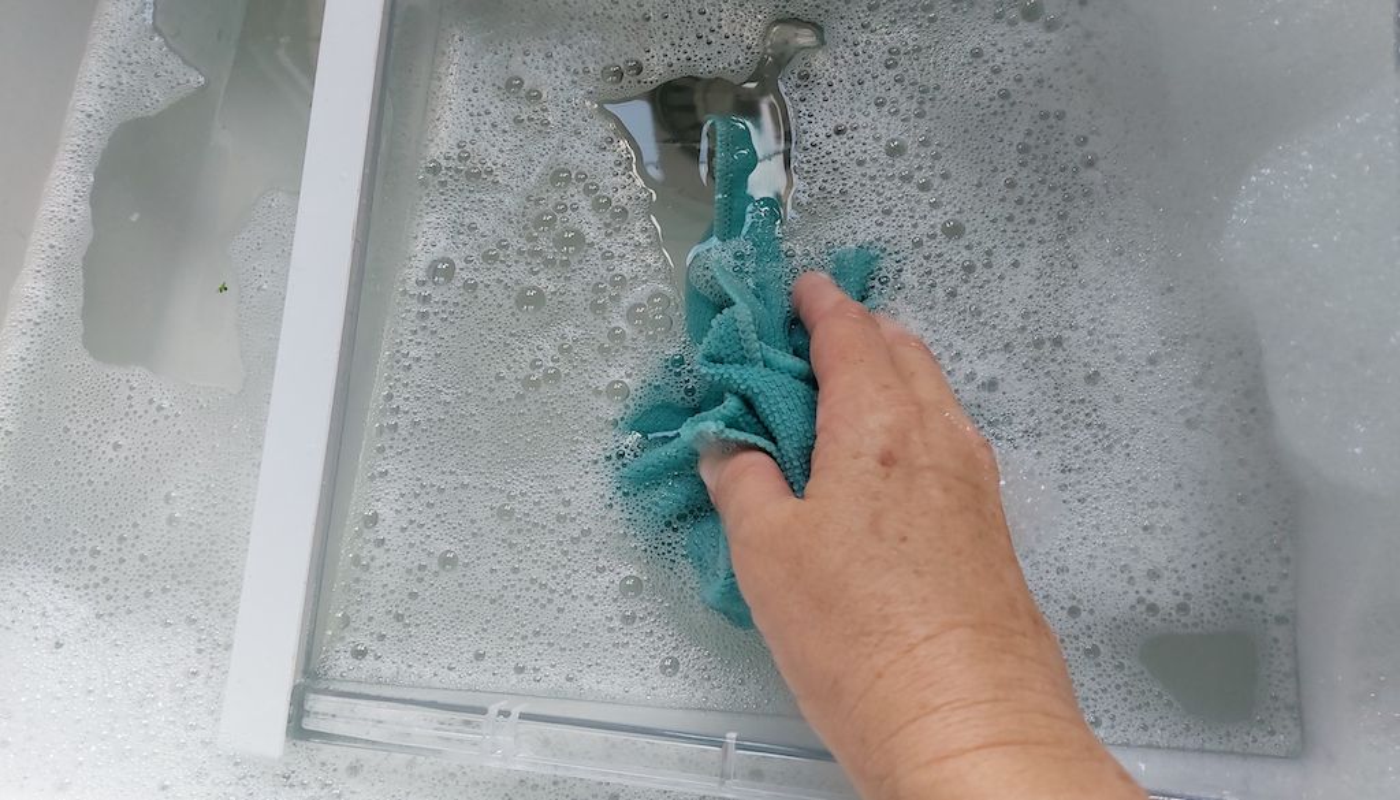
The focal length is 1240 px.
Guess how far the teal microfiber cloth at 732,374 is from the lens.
The teal microfiber cloth at 732,374 sits about 0.481 metres away.

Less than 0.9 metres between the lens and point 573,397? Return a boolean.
True

